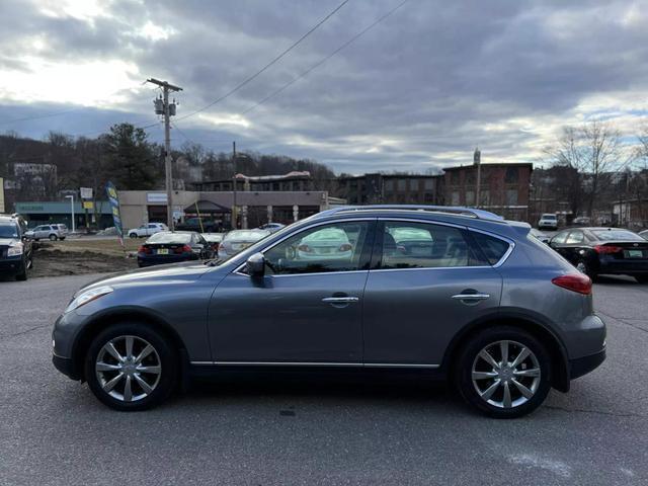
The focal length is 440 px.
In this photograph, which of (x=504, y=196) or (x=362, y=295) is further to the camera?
(x=504, y=196)

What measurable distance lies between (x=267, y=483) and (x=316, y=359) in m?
1.08

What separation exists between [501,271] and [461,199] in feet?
209

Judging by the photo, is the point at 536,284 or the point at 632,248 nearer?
the point at 536,284

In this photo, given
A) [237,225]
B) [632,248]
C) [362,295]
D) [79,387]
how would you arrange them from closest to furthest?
[362,295] → [79,387] → [632,248] → [237,225]

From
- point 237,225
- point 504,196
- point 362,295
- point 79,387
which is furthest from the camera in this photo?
point 237,225

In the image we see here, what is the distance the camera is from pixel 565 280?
359 centimetres

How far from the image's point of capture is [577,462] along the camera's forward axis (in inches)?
117

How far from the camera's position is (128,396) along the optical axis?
3.70 meters

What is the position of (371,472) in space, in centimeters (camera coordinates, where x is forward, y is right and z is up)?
(286, 31, -149)

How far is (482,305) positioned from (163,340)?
262 centimetres

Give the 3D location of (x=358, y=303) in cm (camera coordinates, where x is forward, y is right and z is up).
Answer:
(354, 28, -48)

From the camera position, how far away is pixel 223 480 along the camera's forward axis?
9.07ft

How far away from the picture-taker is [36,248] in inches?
820

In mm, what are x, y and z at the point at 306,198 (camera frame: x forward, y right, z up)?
(64500, -2592, 6443)

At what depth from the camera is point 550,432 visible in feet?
11.2

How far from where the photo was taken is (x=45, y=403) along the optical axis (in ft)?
12.6

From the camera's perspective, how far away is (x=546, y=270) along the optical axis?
143 inches

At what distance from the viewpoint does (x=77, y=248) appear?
24766mm

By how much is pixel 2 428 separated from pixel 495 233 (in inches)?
167

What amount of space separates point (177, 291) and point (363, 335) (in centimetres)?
158

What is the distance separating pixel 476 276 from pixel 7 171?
317ft
